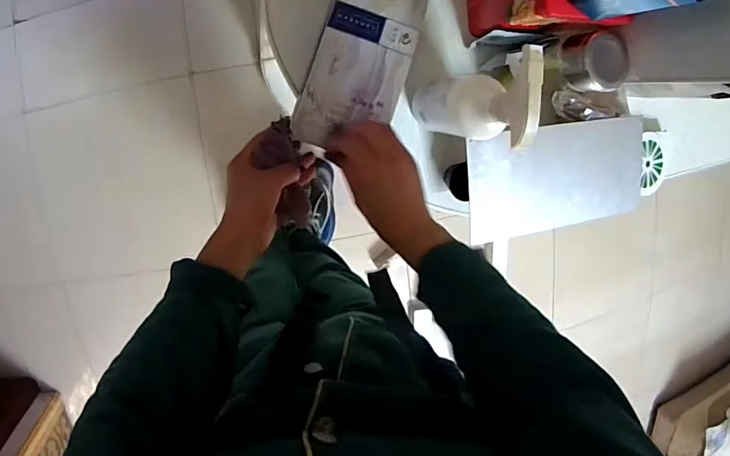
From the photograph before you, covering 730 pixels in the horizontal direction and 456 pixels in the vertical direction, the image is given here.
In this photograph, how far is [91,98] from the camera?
1244mm

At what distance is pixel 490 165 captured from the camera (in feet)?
1.79

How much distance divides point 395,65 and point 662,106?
1.763ft

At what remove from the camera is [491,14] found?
20.60 inches

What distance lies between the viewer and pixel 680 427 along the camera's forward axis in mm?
2056

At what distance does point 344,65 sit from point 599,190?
1.231 feet

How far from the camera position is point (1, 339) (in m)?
1.28

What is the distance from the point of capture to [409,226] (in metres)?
0.44

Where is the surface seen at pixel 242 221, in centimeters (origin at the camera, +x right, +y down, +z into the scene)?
(-11.1, -0.5, 42.4)

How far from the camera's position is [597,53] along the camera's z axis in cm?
45.8

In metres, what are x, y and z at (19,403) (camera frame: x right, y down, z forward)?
(-1.267, 0.698, 1.352)

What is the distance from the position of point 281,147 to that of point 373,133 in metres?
0.09

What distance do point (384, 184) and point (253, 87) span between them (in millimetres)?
1034

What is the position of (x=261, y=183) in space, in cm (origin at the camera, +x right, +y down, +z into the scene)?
(-9.9, -4.2, 44.7)

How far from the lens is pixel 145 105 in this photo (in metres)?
1.30

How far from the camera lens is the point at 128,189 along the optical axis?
136.1cm
